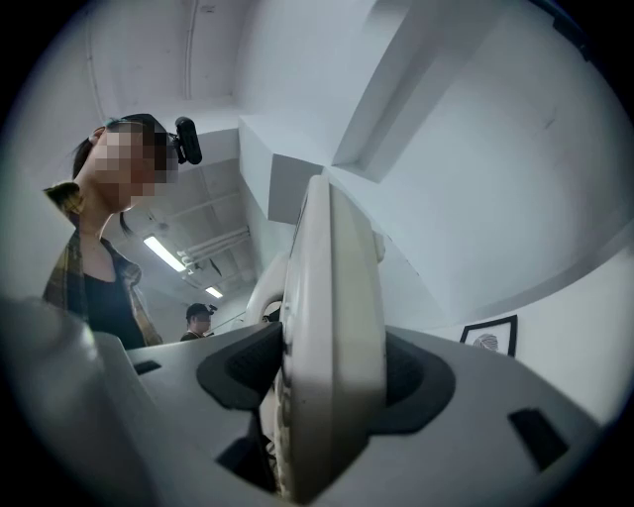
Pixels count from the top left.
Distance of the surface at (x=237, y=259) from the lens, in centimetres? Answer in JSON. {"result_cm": 342.7}
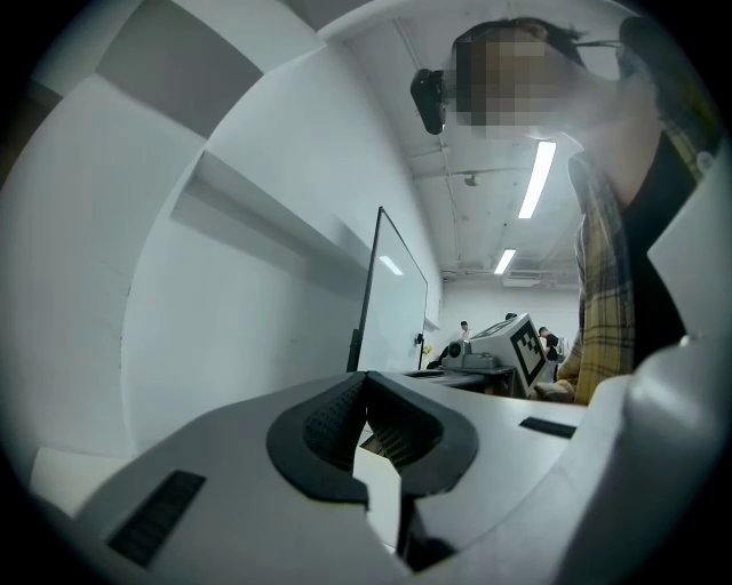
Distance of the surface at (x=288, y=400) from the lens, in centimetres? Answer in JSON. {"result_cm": 6.8}
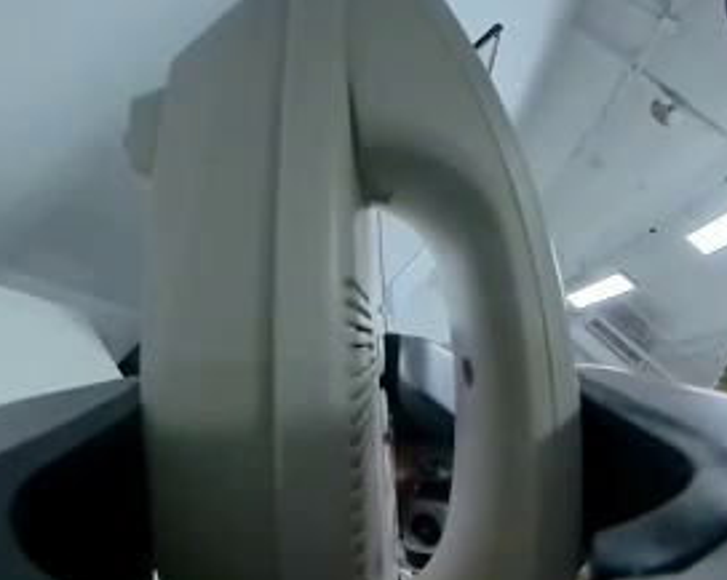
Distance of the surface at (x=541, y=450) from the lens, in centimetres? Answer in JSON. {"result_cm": 7.1}
